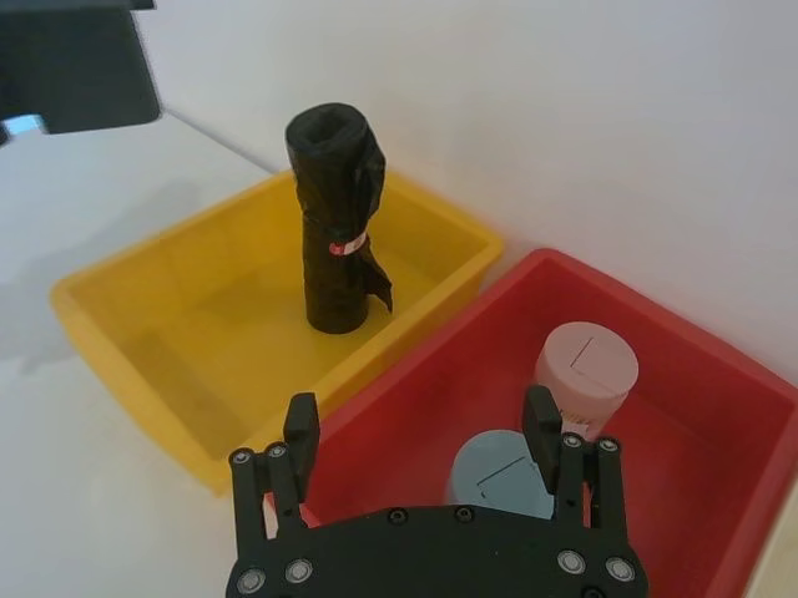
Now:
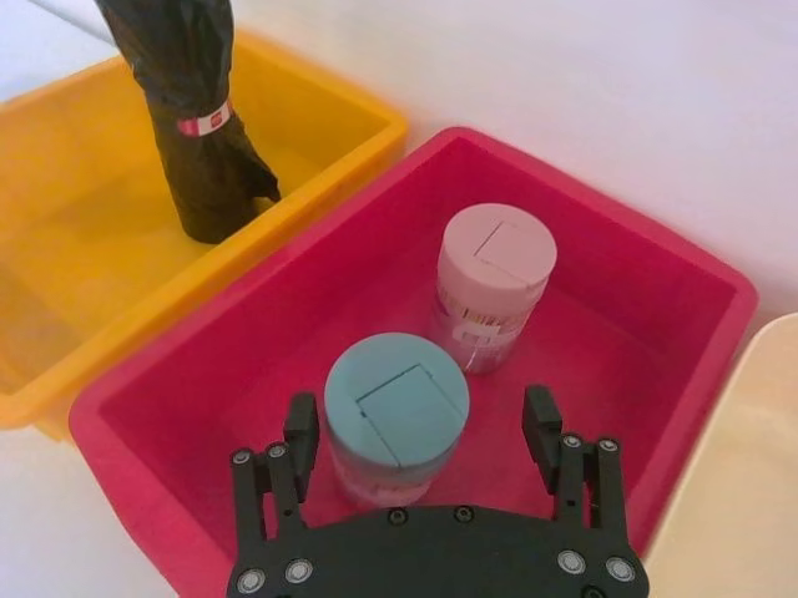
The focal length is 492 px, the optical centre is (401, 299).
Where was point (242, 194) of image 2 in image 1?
[362, 295]
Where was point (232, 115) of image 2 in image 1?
[366, 237]
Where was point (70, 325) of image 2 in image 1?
[219, 398]
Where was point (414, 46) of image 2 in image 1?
[510, 183]
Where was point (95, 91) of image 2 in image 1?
[250, 208]
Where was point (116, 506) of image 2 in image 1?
hidden
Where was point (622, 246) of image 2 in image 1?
[690, 359]
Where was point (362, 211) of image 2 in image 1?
[471, 321]
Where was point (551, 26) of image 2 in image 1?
[630, 182]
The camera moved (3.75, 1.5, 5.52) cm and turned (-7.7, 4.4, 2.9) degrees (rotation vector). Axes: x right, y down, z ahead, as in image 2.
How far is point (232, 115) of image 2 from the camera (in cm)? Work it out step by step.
In image 1: (366, 237)
Lens distortion: small
Without the rotation = (366, 237) rotated by (7.7, -4.4, -2.9) degrees = (321, 170)
Parallax in x = 321 − 232 = 89 px
Pixels from centre = 321 − 401 = -80 px
Depth = (focal length × move right − pixels from centre × move ahead) / parallax = (492 × 3.75 − (-80) × 5.52) / 89 = (1845 − (-441.6)) / 89 = 2286.6 / 89 = 25.7 cm
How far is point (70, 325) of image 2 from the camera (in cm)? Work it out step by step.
In image 1: (219, 398)
Lens distortion: small
Without the rotation = (219, 398) rotated by (7.7, -4.4, -2.9) degrees = (182, 343)
Parallax in x = 182 − 70 = 112 px
Pixels from centre = 182 − 401 = -219 px
Depth = (focal length × move right − pixels from centre × move ahead) / parallax = (492 × 3.75 − (-219) × 5.52) / 112 = (1845 − (-1208.88)) / 112 = 3053.88 / 112 = 27.3 cm
